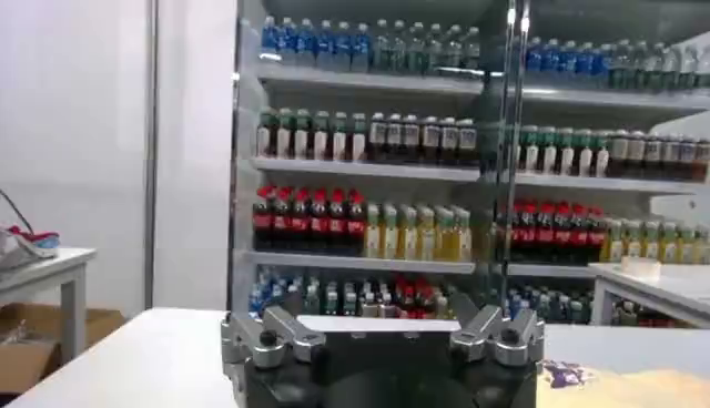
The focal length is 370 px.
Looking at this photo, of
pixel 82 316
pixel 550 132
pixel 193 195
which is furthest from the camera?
pixel 193 195

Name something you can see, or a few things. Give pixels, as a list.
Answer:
- shirt [621,383]

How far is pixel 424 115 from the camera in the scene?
1.69 m

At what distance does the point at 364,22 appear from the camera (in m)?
1.56

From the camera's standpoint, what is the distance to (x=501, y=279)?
128.8 cm

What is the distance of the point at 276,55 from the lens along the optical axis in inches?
55.92

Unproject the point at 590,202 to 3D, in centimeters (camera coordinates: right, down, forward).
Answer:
(112.0, -3.1, 173.9)

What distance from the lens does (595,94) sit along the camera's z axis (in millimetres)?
1471

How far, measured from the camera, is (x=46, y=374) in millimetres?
1546

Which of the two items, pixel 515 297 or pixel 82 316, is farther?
pixel 515 297

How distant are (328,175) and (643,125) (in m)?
1.53

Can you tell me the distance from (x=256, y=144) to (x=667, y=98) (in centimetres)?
168.6

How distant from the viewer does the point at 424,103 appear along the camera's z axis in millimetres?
1607

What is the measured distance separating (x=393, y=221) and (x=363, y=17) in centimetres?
89.5

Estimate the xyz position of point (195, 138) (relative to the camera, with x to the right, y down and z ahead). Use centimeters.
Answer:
(-86.4, -38.0, 196.1)

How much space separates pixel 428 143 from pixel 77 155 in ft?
6.12

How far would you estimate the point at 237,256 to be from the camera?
133.8 cm

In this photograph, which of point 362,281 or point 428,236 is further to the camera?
point 362,281
